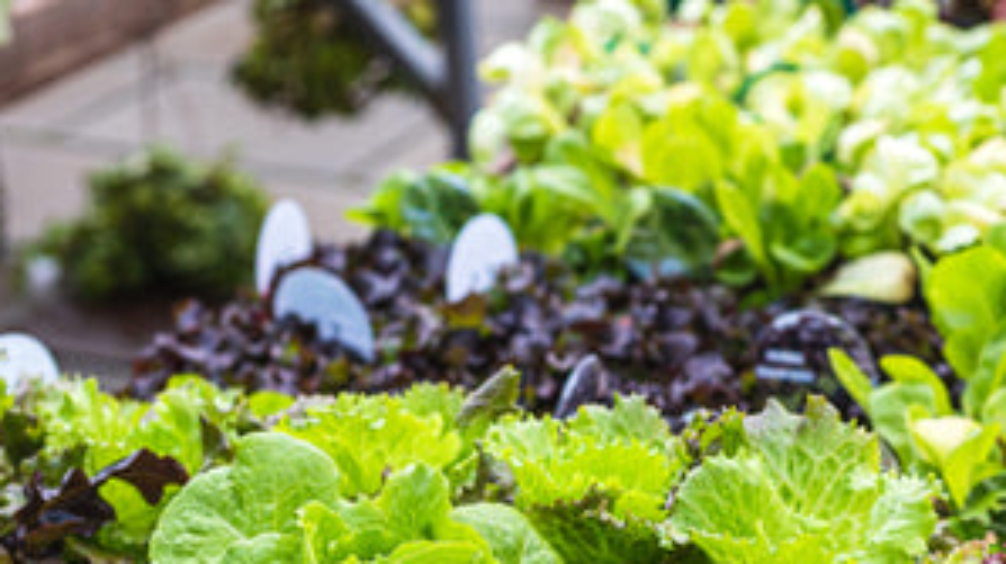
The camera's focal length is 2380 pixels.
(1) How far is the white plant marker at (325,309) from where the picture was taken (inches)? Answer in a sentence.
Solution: Measured from the camera, the white plant marker at (325,309) is 64.2 inches away.
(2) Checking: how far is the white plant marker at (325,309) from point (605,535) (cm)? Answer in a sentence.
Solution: Measured point to point, the white plant marker at (325,309) and point (605,535) are 57.3 centimeters apart.
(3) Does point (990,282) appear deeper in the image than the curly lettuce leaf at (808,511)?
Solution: Yes
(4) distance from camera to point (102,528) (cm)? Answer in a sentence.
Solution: The distance between the lens and point (102,528) is 123.8 centimeters.
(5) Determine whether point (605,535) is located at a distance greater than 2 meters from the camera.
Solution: No
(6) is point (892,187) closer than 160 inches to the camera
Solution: Yes
